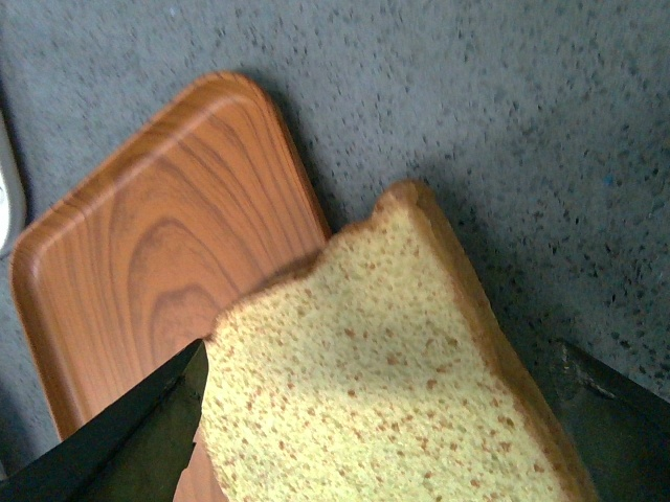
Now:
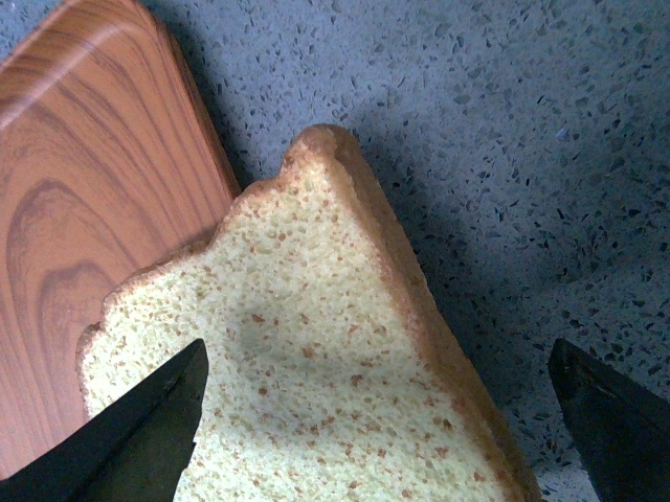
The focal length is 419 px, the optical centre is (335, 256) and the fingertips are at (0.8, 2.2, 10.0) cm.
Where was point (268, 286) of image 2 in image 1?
[359, 305]
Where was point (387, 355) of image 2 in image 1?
[458, 363]
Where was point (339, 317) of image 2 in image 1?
[418, 331]
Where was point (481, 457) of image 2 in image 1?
[539, 451]
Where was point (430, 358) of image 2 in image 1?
[495, 366]
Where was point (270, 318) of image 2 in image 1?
[360, 332]
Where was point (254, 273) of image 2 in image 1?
[348, 295]
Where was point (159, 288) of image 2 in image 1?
[266, 306]
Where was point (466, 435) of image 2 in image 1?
[526, 432]
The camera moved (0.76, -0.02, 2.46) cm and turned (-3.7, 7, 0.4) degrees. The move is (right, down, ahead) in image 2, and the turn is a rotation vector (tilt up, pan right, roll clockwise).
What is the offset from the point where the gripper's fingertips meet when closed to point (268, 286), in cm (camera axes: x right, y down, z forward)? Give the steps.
In image 1: (359, 305)
Lens distortion: small
Without the rotation = (359, 305) rotated by (3.7, -7, -0.4) degrees = (308, 278)
Shift in x = 308 - 268 = 40 px
Pixels from centre = 308 - 335 = -27 px
Depth = (focal length * move right - pixels from centre * move ahead) / shift = (419 * 0.76 - (-27) * 2.46) / 40 = (318.44 - (-66.42)) / 40 = 384.86 / 40 = 9.6 cm
Right of the camera = (x - centre x) * depth / focal length = (268 - 335) * 9.6 / 419 = -1.5 cm
Down from the camera = (y - centre y) * depth / focal length = (286 - 256) * 9.6 / 419 = 0.7 cm
Offset = (right, down, depth) - fingertips = (-1.5, 0.7, 9.6) - (0.8, 2.2, 10.0) = (-2.3, -1.5, -0.4) cm
Would closing now pinch that exact spot? maybe
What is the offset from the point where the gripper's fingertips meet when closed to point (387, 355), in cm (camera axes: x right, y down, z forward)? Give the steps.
In image 1: (458, 363)
Lens distortion: small
Without the rotation = (458, 363) rotated by (3.7, -7, -0.4) degrees = (403, 331)
Shift in y = 331 - 355 = -24 px
Pixels from centre = 331 - 256 = 75 px
Depth = (focal length * move down - pixels from centre * move ahead) / shift = (419 * (-0.02) - 75 * 2.46) / (-24) = (-8.38 - 184.5) / (-24) = -192.88 / (-24) = 8.0 cm
Right of the camera = (x - centre x) * depth / focal length = (387 - 335) * 8.0 / 419 = 1.0 cm
Down from the camera = (y - centre y) * depth / focal length = (355 - 256) * 8.0 / 419 = 1.9 cm
Offset = (right, down, depth) - fingertips = (1.0, 1.9, 8.0) - (0.8, 2.2, 10.0) = (0.2, -0.3, -2.0) cm
Would closing now pinch that exact spot? maybe
